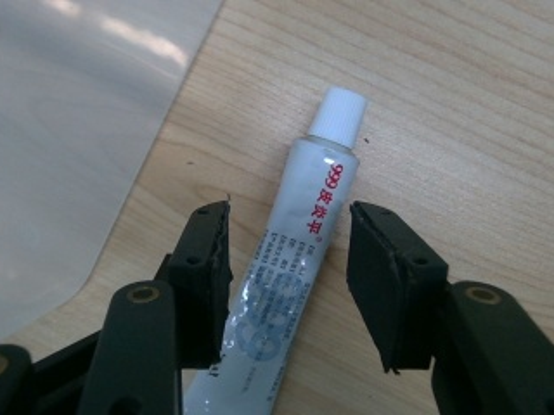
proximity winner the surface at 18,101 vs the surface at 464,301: The surface at 464,301
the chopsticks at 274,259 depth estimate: Can't see any chopsticks
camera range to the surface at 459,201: 132 mm
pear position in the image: Pear not visible
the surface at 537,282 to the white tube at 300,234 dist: 94 mm
